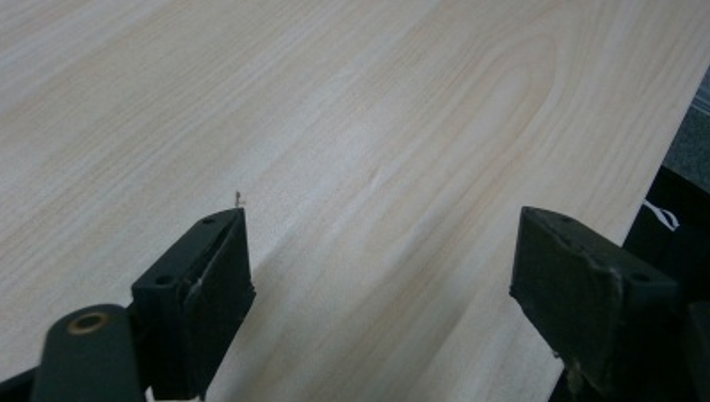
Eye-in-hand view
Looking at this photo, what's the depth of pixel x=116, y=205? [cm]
approx. 12 cm

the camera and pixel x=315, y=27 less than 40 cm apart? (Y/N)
Y

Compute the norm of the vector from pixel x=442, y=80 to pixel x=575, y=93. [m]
approx. 0.06 m

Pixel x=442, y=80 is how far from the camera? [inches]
approx. 6 in

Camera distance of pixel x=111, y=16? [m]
approx. 0.15 m

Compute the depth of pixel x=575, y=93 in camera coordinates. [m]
approx. 0.16 m

